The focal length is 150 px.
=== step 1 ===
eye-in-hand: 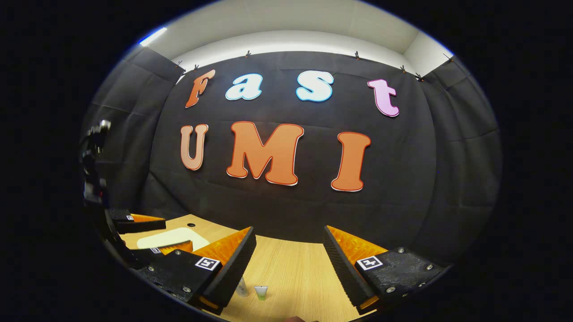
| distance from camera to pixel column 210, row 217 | 77.1 centimetres |
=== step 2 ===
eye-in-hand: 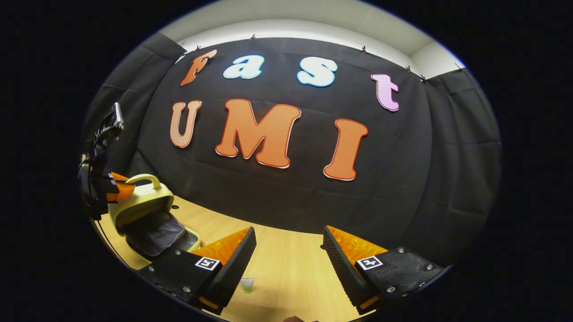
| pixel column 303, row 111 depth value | 55.5 centimetres |
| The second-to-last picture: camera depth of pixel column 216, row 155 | 67.5 centimetres |
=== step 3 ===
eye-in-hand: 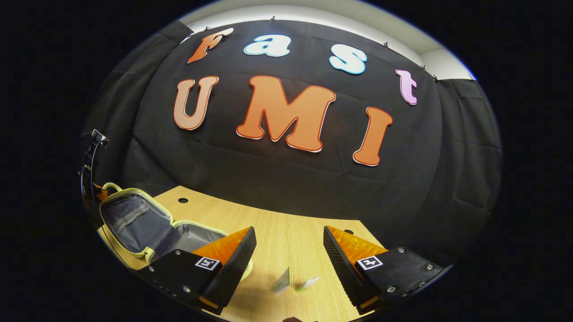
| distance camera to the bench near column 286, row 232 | 56.7 centimetres |
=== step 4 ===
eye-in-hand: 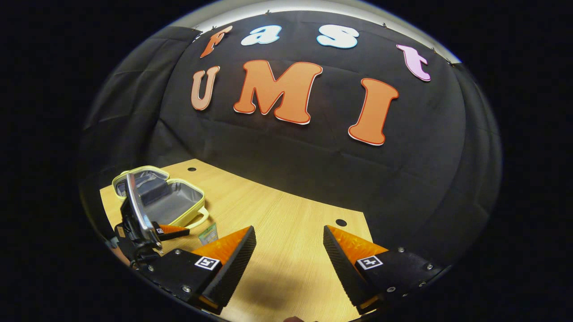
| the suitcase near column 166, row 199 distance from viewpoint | 41.6 centimetres |
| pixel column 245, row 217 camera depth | 49.7 centimetres |
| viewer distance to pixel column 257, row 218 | 50.9 centimetres |
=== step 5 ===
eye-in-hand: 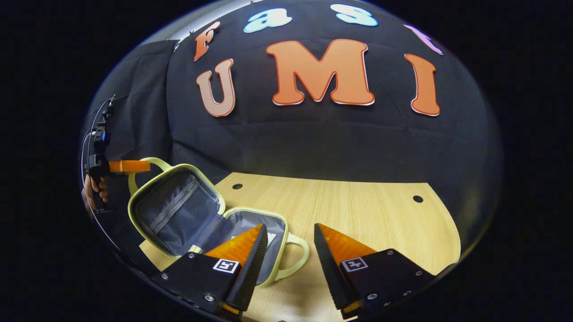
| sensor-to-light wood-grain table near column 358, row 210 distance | 45.9 centimetres |
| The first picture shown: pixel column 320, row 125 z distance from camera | 58.9 centimetres |
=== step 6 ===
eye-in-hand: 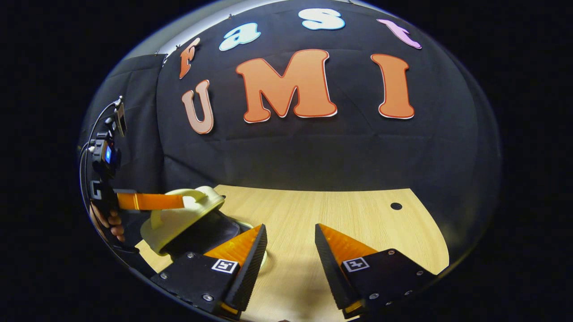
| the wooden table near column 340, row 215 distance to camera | 49.6 centimetres |
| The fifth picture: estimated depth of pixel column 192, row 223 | 32.5 centimetres |
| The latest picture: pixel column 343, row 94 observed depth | 39.9 centimetres |
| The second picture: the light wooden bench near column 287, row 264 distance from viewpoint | 46.2 centimetres |
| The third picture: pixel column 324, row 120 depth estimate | 52.2 centimetres |
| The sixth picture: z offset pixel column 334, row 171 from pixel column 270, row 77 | 15.5 centimetres |
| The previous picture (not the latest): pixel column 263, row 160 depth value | 66.3 centimetres |
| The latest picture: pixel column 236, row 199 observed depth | 68.2 centimetres |
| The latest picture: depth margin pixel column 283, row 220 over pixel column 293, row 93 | 8.6 centimetres |
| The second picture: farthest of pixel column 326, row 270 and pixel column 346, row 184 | pixel column 346, row 184 |
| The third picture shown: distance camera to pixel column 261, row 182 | 62.5 centimetres |
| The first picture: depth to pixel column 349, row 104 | 55.9 centimetres |
